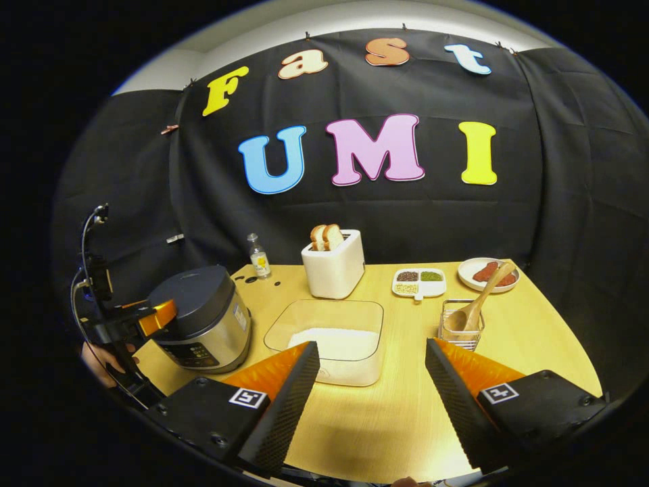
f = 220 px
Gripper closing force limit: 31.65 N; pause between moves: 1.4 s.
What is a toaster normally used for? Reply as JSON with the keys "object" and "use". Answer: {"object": "toaster", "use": "browning slices of bread with heat"}
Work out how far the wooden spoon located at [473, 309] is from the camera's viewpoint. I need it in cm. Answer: 29.6cm
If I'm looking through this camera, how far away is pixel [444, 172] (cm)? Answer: 70.9cm
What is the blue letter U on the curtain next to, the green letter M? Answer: The letter M is pink or purple, not green.
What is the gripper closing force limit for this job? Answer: 31.65 N
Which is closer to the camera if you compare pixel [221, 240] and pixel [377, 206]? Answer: pixel [377, 206]
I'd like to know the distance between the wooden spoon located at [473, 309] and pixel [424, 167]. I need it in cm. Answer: 64.5cm
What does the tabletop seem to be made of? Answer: It seems to be made of light-coloured wood or a wood-look board.
